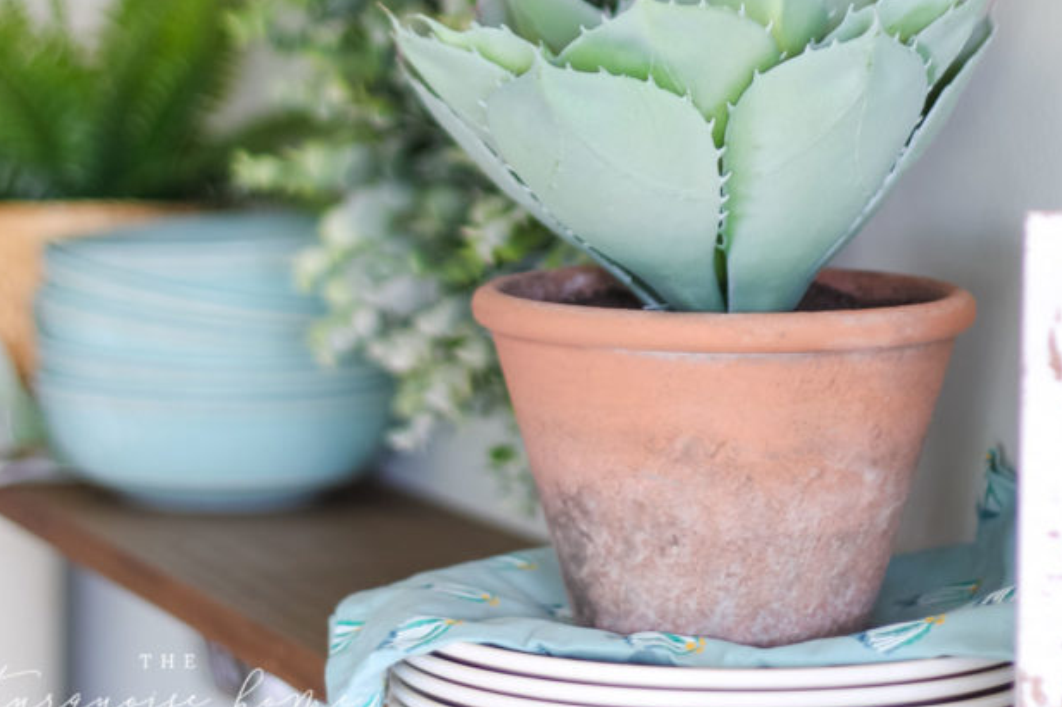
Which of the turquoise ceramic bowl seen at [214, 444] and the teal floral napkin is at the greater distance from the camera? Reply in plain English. That would be the turquoise ceramic bowl.
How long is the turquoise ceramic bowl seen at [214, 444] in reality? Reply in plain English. 17 cm.
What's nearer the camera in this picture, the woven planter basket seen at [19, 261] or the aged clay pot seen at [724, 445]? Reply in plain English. The aged clay pot is nearer.
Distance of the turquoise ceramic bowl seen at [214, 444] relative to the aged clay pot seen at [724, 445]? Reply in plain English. About 52 cm.
